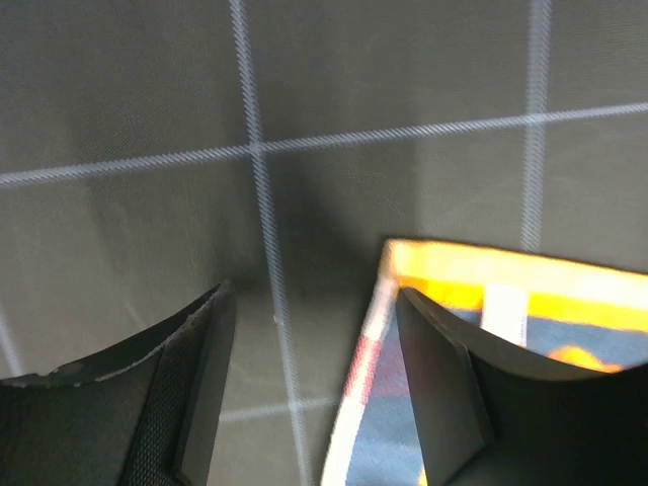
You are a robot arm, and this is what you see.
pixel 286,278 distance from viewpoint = 15.5 centimetres.
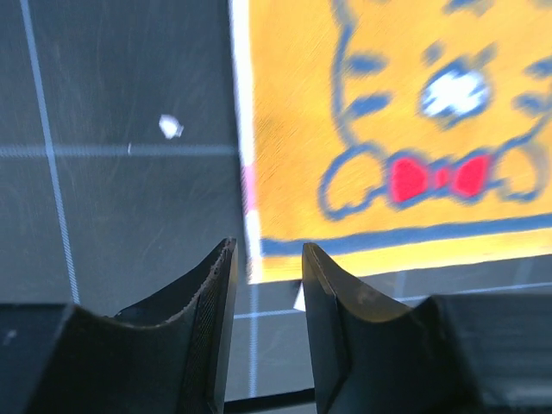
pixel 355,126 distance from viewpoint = 18.9 centimetres.
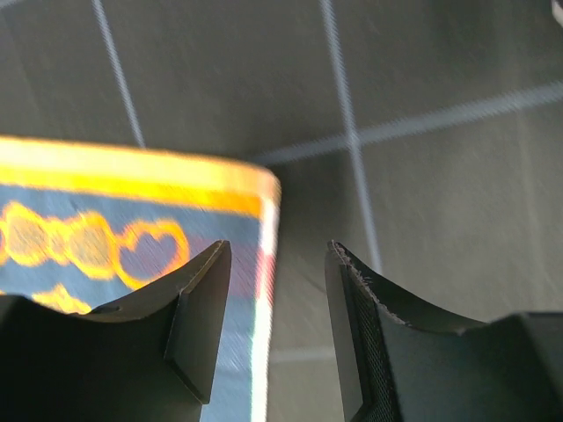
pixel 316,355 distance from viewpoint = 18.7 centimetres.
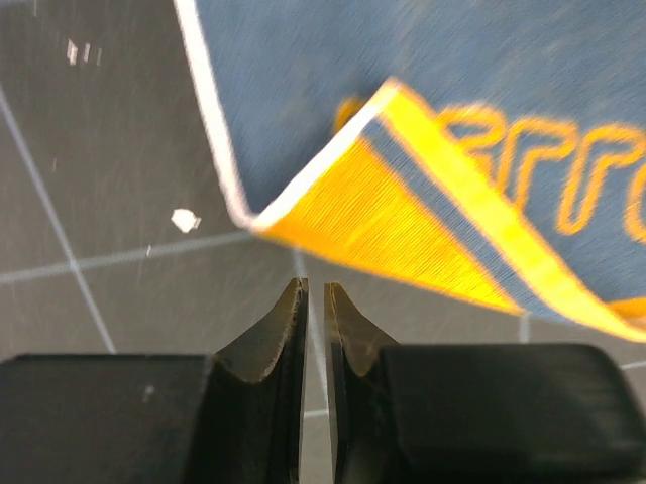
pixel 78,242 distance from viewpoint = 18.0 centimetres.
